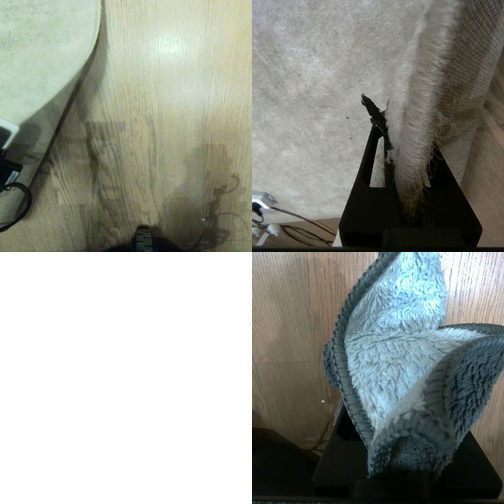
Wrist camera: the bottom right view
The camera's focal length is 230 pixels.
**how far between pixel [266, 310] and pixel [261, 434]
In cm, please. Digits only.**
30.3

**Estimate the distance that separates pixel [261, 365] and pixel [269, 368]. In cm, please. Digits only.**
1.9

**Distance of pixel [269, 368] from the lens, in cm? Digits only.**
49.4

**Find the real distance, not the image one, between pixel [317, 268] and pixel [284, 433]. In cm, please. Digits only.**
39.2

